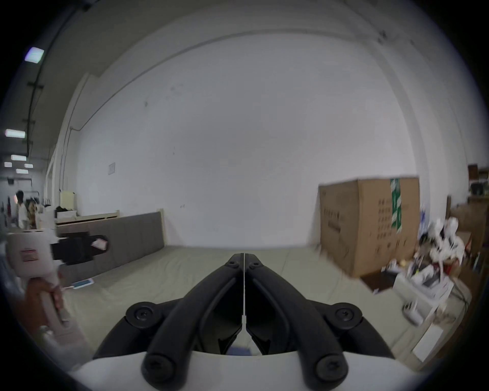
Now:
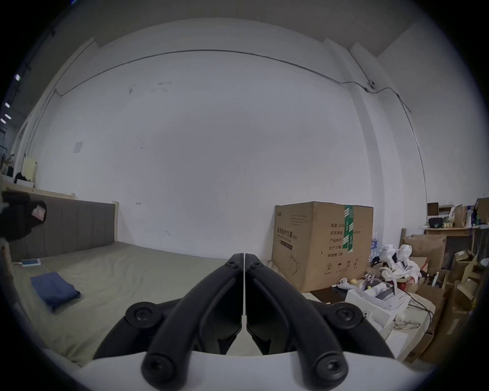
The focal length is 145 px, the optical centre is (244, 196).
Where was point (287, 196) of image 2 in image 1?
[329, 174]
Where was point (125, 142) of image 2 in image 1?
[156, 153]
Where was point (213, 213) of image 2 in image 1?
[257, 203]
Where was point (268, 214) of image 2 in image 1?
[312, 195]
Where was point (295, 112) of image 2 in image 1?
[318, 82]
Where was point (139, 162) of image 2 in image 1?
[174, 167]
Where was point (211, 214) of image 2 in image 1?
[254, 204]
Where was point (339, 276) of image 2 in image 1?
[388, 257]
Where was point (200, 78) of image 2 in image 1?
[210, 73]
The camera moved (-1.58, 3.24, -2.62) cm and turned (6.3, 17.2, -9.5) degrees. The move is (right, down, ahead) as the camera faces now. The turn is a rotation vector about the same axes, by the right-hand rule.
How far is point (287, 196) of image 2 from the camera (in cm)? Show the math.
Match in image 1: (329, 174)
Lens distortion: too large to triangulate
Estimated depth ≈ 131.0 cm
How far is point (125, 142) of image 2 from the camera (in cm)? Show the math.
Match in image 1: (156, 153)
Lens distortion: too large to triangulate
Estimated depth ≈ 113.6 cm
